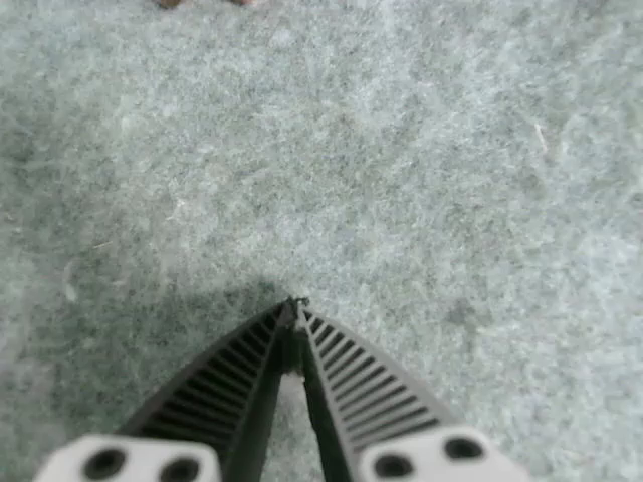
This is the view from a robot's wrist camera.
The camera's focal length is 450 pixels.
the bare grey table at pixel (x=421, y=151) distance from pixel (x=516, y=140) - 27 mm
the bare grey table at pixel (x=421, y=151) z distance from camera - 135 mm
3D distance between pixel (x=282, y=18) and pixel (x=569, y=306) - 121 mm
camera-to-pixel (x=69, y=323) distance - 141 mm
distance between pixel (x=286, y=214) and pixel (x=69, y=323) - 76 mm
